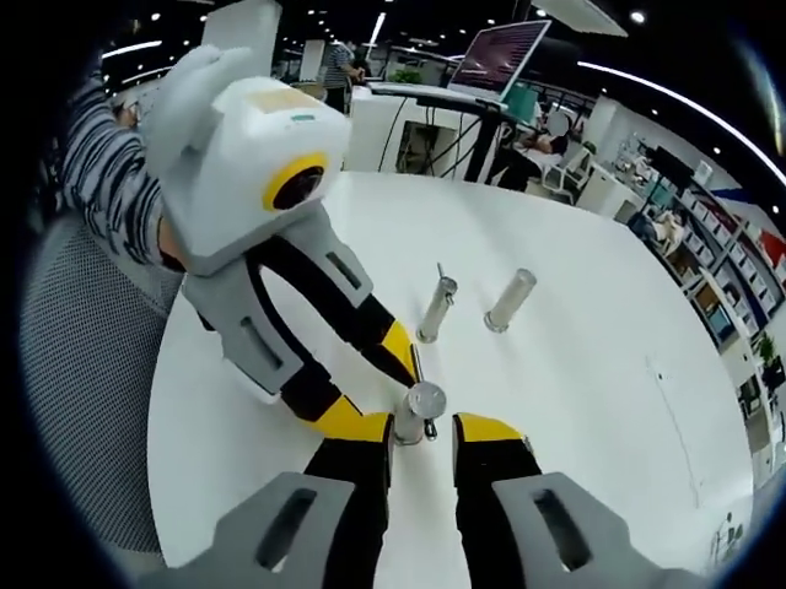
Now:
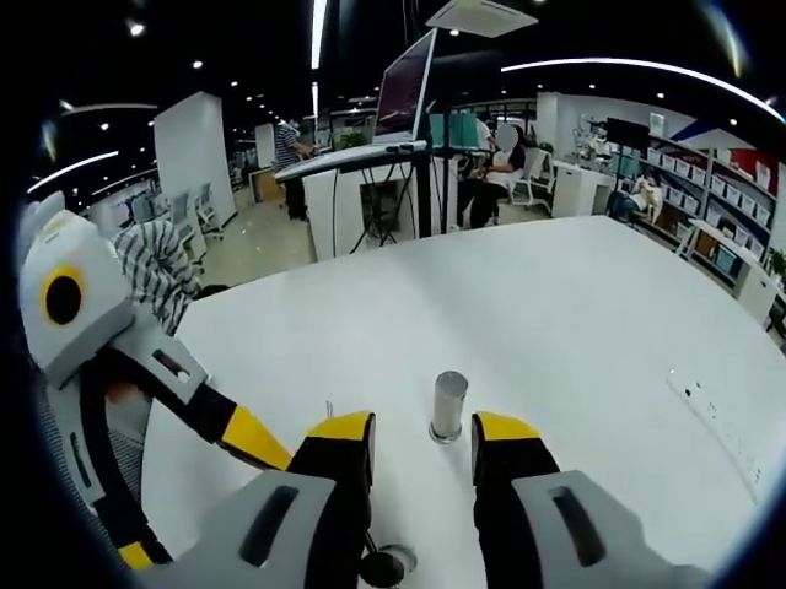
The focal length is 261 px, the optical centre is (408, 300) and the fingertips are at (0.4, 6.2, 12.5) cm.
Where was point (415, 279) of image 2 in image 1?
[473, 213]
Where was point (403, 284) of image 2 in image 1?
[463, 212]
